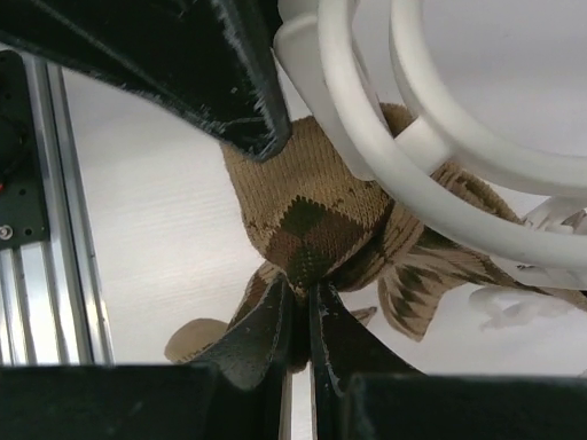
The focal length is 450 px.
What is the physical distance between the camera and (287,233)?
126 millimetres

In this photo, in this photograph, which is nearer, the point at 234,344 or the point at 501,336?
the point at 234,344

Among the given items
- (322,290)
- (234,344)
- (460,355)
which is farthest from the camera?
(460,355)

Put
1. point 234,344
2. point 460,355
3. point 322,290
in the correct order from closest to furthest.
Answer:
point 234,344
point 322,290
point 460,355

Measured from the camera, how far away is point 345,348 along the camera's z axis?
0.081 metres

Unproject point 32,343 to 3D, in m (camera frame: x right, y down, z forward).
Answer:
(-0.246, 0.117, 0.434)

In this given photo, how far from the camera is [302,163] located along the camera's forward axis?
127 millimetres

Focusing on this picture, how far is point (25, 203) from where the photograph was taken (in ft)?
1.449

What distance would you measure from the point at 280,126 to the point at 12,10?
5.5cm

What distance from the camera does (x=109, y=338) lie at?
1.423 ft

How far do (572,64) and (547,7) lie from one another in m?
0.067

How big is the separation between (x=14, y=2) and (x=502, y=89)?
0.459 m

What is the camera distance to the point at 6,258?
444mm

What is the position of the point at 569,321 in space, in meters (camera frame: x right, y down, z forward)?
(0.267, 0.098, 0.418)

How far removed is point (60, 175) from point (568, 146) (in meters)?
0.510

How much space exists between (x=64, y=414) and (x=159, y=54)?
0.243 ft

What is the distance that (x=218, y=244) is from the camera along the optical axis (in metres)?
0.440

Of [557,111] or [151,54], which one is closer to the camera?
[151,54]

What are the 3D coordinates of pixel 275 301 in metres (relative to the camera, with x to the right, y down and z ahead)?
(-0.004, 0.020, 0.108)

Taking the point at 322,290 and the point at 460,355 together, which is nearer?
the point at 322,290

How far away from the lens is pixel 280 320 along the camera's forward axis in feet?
0.315

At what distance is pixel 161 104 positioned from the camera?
0.325 ft

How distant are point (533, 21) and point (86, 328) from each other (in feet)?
1.794
